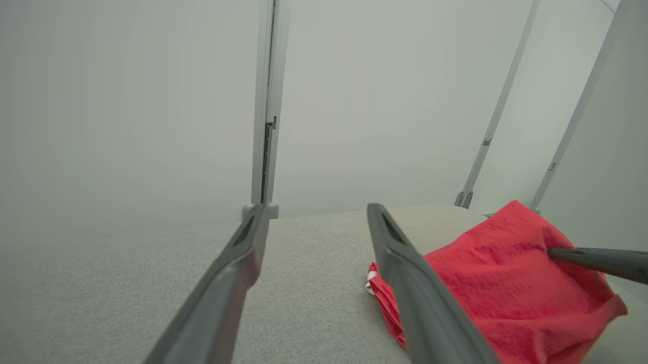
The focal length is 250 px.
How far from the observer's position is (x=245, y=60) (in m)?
0.597

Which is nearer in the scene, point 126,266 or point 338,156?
point 126,266

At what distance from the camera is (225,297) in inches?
2.58

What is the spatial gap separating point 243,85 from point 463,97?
0.838 metres

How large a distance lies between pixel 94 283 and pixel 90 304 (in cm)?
3.5

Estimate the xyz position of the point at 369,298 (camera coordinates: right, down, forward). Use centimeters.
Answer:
(5.0, 12.0, 28.4)

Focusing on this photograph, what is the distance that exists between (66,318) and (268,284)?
0.183 meters

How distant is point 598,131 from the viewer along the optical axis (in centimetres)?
90.5

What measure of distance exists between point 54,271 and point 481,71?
4.208 ft

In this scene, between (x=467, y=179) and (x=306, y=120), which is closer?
(x=306, y=120)

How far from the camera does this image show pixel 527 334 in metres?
0.212

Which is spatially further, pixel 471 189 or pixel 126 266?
pixel 471 189

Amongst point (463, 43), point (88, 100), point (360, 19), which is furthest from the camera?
point (463, 43)

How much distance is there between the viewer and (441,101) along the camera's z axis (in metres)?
0.926

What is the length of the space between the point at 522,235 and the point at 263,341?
290mm

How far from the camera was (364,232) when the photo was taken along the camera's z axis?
17.03 inches

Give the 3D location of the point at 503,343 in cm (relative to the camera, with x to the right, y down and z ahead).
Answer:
(16.0, 13.6, 21.7)

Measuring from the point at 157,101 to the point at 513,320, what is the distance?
28.60 inches

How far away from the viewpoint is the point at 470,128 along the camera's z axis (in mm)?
1054

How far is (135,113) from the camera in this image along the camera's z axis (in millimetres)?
540

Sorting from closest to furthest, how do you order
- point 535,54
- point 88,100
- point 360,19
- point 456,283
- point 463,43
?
point 456,283 → point 88,100 → point 360,19 → point 463,43 → point 535,54

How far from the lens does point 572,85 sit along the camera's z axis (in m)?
1.031

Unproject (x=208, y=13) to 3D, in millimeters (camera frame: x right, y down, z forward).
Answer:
(-259, -398, 528)
